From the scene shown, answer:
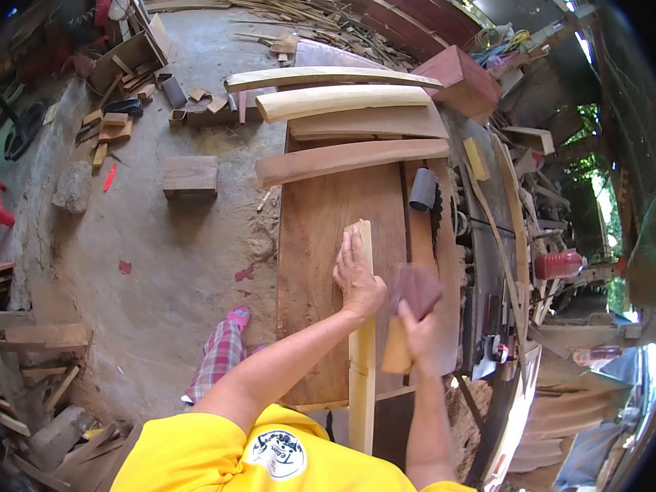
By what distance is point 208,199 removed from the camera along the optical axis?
121.3cm

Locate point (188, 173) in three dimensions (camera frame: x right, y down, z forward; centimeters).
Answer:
(-66.8, -35.4, 104.2)

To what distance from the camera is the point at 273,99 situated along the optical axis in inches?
16.76

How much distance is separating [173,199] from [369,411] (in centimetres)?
129.8

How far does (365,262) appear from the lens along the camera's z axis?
0.41 meters

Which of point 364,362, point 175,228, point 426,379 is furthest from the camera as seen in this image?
point 175,228

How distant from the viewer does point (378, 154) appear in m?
0.54

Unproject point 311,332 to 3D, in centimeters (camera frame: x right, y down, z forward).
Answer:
(-2.2, 12.1, 33.5)

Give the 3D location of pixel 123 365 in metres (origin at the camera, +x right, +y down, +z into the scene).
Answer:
(-1.090, 0.637, 0.894)

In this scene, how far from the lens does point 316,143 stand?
505 millimetres

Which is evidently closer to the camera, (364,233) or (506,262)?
(364,233)

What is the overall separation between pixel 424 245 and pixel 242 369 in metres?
0.49

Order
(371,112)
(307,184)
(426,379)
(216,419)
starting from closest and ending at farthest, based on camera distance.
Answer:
1. (216,419)
2. (426,379)
3. (307,184)
4. (371,112)

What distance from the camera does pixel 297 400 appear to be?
406 mm

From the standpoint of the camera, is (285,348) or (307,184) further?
(307,184)

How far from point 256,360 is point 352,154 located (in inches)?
16.85

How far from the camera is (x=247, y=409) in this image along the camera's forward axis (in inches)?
8.88

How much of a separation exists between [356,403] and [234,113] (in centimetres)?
157.0

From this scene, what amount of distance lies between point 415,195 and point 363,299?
31.5 cm

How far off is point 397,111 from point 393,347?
590 mm

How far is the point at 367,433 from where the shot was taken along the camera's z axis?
37.6cm

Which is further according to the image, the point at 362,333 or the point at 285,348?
the point at 362,333

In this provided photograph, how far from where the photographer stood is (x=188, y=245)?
1149 millimetres
